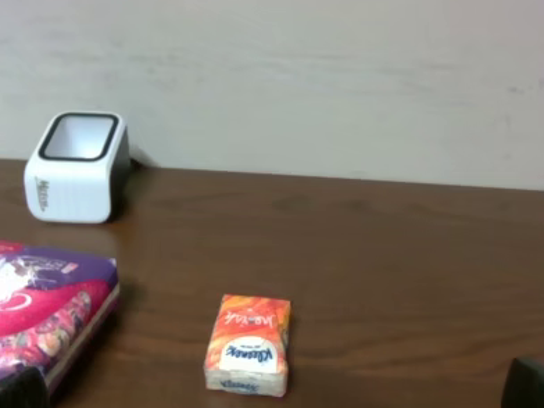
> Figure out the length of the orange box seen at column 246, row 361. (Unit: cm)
6.9
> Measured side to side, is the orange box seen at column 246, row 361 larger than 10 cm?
No.
